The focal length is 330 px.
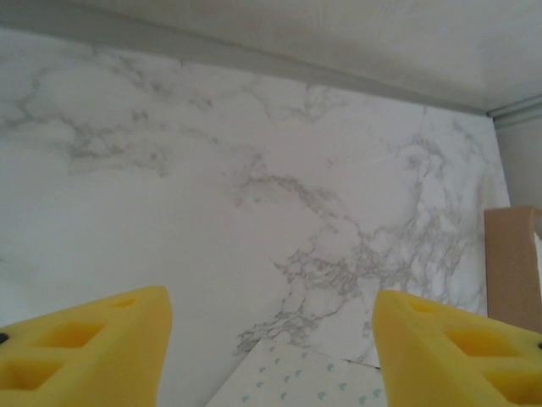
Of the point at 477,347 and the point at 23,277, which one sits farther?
the point at 23,277

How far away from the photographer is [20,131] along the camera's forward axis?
13.7 centimetres

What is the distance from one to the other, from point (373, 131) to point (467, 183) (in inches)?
8.45

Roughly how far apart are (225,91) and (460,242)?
33.9cm

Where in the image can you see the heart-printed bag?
[305, 381]

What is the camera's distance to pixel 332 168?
10.35 inches

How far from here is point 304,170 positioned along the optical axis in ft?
0.795

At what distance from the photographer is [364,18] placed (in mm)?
229

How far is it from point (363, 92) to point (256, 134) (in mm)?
146

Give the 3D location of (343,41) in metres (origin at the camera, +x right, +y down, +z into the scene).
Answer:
(0.058, -0.125, 0.258)

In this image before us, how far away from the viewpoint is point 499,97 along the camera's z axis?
20.01 inches

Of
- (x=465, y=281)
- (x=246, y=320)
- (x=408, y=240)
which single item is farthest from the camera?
(x=465, y=281)

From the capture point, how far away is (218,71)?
206 mm

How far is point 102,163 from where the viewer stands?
0.511 ft

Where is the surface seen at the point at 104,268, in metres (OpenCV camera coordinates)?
(-0.075, 0.030, 0.150)

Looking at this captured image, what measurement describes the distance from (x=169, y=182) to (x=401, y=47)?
0.766 feet

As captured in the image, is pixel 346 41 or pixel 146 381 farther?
pixel 346 41

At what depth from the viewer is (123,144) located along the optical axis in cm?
16.3
